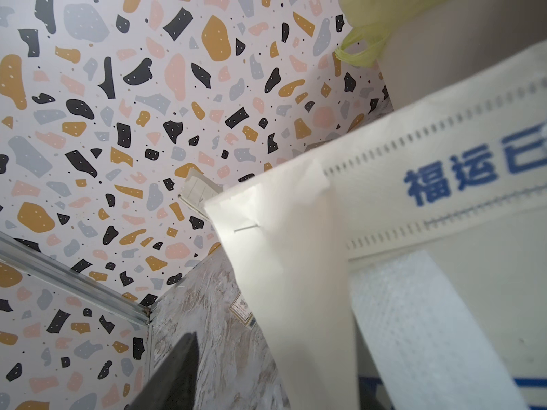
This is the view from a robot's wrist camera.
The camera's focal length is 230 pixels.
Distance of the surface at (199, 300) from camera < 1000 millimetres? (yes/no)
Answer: yes
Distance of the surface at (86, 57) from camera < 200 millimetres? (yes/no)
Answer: no
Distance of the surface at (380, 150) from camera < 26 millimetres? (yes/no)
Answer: no
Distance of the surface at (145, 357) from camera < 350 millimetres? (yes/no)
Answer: no
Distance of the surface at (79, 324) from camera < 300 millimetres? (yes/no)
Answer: no
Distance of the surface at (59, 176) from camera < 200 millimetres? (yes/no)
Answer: no
